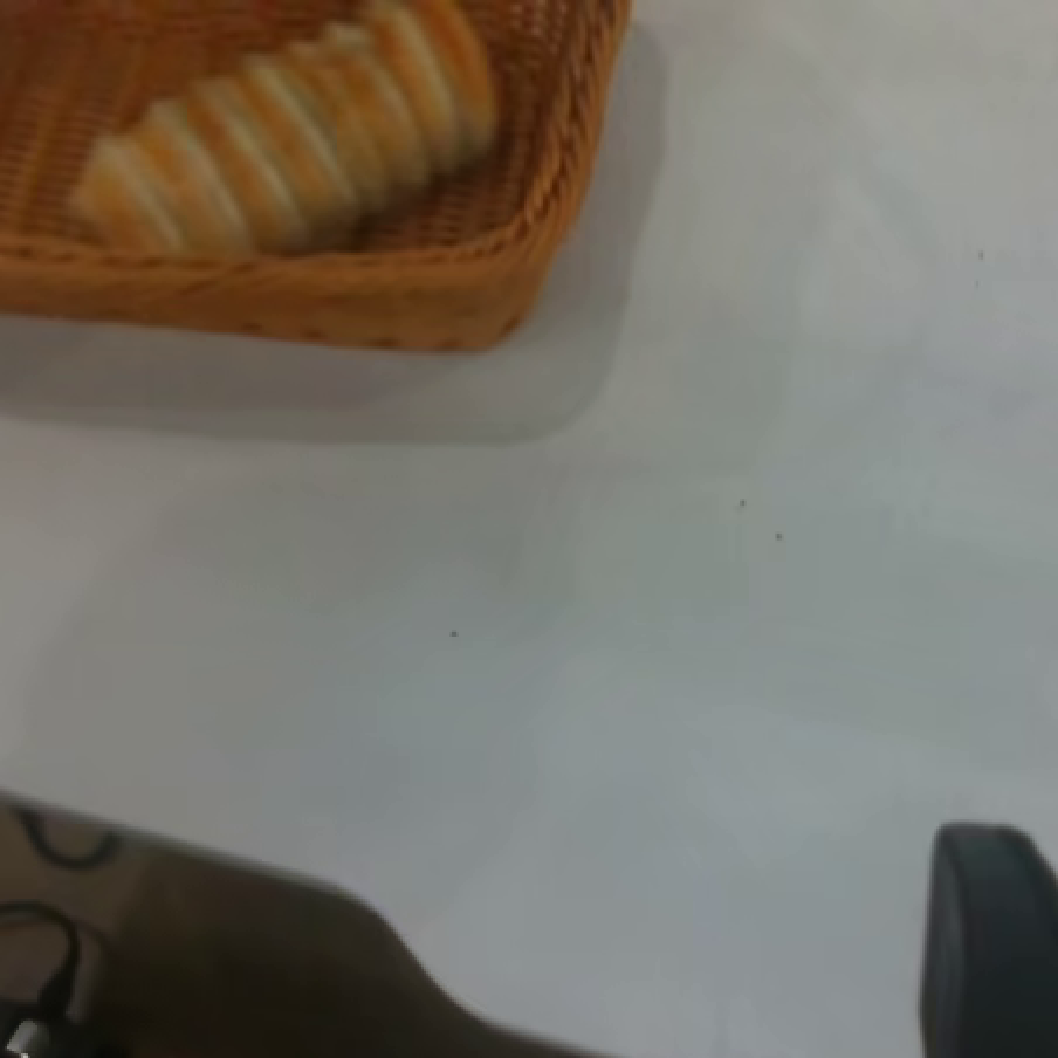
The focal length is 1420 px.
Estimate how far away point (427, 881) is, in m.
0.42
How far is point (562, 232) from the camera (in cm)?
41.4
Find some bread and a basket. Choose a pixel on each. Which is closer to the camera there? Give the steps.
Bread: at (289, 141), depth ≈ 46.1 cm
Basket: at (242, 291), depth ≈ 41.3 cm
Compare the depths: 41.3 < 46.1
Closer to the camera: basket
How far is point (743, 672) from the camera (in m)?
0.45
